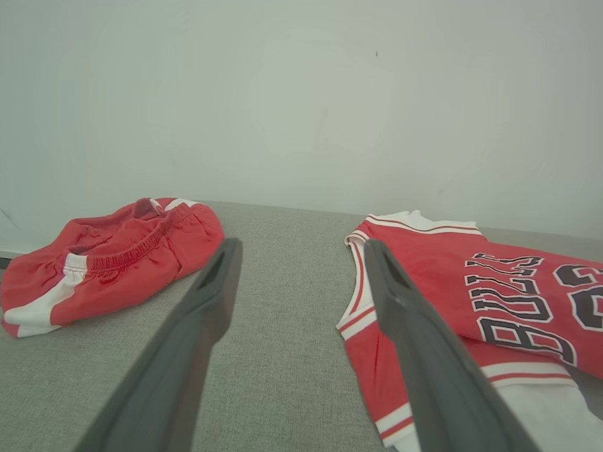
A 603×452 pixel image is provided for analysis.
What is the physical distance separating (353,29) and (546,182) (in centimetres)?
49.9

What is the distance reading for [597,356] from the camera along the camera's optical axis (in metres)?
0.221

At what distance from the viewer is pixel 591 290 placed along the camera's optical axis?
0.243 metres

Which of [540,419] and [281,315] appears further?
[281,315]

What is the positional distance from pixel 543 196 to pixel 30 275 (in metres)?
0.857

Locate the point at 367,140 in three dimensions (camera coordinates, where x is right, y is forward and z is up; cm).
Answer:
(13.2, 61.5, 17.0)

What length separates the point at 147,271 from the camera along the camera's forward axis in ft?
0.945

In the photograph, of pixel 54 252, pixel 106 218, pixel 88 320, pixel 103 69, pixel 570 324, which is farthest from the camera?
pixel 103 69

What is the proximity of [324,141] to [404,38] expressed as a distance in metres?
0.227

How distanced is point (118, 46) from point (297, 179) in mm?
435

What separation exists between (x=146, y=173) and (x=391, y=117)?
0.539 meters

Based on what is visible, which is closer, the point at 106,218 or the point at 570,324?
the point at 570,324

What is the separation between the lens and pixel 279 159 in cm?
64.1

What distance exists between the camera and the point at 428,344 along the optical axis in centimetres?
6.9

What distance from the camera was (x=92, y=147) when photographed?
2.143 ft

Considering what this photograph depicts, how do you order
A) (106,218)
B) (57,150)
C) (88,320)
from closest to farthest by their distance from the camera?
(88,320) < (106,218) < (57,150)

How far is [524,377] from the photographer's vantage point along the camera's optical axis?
0.218 metres

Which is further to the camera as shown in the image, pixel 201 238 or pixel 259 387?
pixel 201 238

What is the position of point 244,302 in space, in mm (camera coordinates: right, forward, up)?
(-55, 293, -73)

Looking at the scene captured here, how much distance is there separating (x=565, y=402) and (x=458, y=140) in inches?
19.87

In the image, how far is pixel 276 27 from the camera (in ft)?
1.753

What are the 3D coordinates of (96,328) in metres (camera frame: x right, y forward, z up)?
(-0.180, 0.260, -0.090)

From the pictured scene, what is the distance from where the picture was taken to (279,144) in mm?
627
